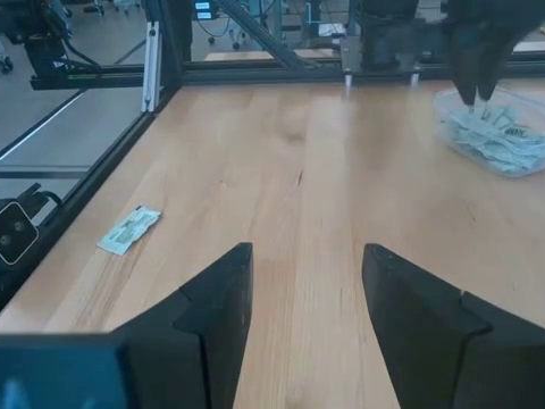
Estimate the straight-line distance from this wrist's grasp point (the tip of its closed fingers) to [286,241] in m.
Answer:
0.227

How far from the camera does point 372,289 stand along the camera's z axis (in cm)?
9.9

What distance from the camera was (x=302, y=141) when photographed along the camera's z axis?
0.479m

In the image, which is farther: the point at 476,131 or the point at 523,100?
the point at 523,100

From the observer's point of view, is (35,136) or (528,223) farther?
(35,136)

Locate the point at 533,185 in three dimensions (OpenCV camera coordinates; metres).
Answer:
(0.267, -0.019, 0.375)

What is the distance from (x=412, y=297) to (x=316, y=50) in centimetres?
73.0

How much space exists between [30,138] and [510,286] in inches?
115.80

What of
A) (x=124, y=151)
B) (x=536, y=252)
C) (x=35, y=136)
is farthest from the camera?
(x=35, y=136)

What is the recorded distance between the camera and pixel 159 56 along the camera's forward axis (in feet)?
1.998

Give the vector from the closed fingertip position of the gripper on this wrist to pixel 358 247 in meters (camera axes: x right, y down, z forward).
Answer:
(0.064, 0.019, 0.215)

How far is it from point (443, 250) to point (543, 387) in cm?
29.1

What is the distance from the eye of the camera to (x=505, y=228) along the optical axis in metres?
0.329

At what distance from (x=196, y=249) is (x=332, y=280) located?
0.124 m

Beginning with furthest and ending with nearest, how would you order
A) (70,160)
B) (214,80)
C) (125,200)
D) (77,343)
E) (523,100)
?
(70,160) > (214,80) > (523,100) > (125,200) > (77,343)

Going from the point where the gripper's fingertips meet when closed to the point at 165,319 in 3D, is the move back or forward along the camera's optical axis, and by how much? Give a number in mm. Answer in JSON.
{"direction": "back", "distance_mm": 46}

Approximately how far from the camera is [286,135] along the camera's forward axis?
49.6 cm

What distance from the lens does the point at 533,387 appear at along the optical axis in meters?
0.047

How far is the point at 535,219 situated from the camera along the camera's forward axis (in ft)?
1.101

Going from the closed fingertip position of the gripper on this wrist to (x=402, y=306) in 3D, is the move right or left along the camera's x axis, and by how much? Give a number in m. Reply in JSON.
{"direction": "right", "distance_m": 0.018}

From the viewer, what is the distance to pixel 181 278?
310 millimetres

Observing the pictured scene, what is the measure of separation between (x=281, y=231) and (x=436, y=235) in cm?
14.0

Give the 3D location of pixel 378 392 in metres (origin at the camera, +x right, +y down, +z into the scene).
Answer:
(0.065, 0.116, 0.227)

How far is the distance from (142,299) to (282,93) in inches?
16.83

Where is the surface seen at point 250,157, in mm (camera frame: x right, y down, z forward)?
(-27, -58, 457)

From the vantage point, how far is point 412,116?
20.20 inches
